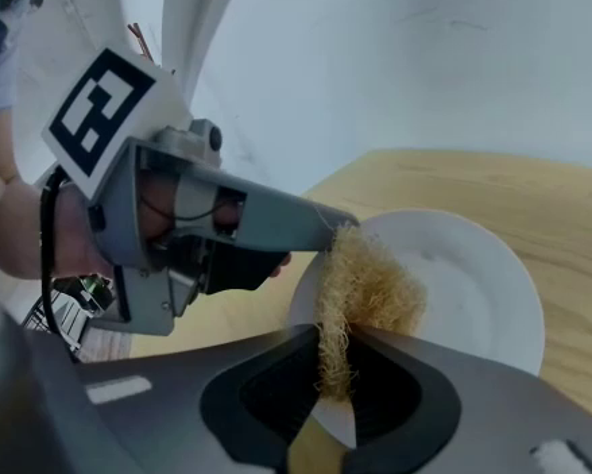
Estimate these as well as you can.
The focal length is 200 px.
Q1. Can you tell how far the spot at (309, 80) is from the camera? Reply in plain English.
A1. Maybe 16.3 in.

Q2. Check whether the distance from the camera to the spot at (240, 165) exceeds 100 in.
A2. no

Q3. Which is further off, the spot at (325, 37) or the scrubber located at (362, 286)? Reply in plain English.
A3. Farther: the spot at (325, 37)

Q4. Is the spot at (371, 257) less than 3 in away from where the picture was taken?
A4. no

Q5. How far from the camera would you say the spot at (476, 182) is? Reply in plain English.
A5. About 7.3 in from the camera.

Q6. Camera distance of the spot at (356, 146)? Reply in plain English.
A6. Somewhere near 17.7 in.

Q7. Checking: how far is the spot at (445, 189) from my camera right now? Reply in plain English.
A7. Around 8.2 in.

